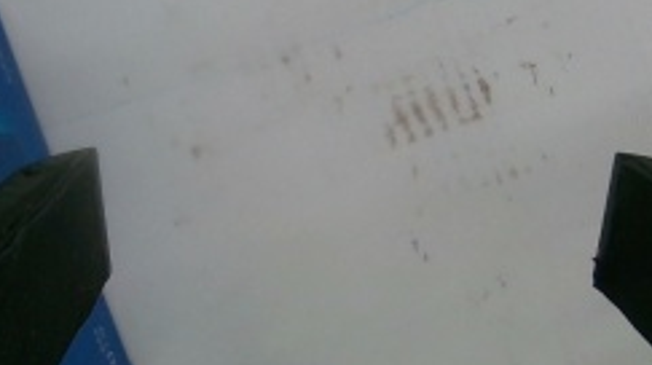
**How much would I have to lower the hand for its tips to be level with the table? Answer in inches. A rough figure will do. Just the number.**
9

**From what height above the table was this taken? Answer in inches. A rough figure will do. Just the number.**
14

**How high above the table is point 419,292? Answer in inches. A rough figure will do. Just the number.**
0

